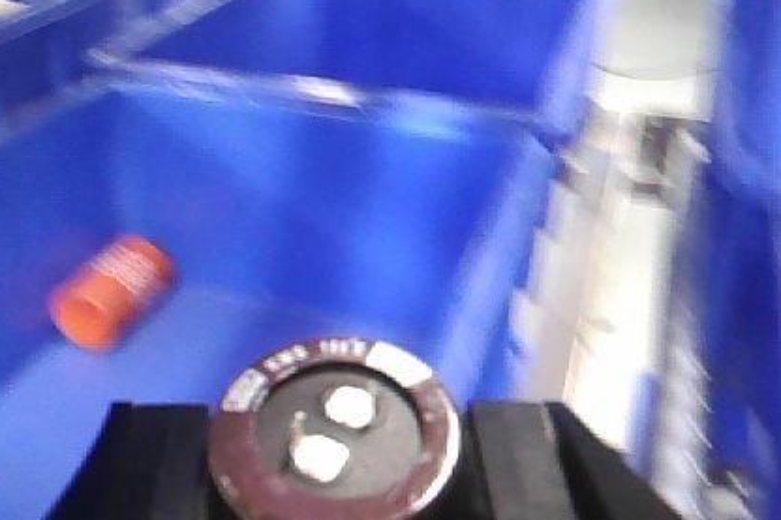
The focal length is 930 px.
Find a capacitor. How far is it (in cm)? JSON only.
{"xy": [333, 519], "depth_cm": 9.0}
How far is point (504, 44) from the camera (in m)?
0.951
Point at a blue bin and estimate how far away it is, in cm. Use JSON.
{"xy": [355, 199], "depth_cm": 63.1}
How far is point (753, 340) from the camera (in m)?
0.498
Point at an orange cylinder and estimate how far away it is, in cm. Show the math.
Pixel: (113, 286)
Edge pixels: (65, 337), (157, 246)
Apparent size = √((157 − 65)² + (337 − 246)²) = 129 px
Real size ≈ 9.4 cm
Depth = focal length × real size ÷ apparent size = 930 × 9.4 ÷ 129 = 67.8 cm
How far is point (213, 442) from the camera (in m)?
0.098
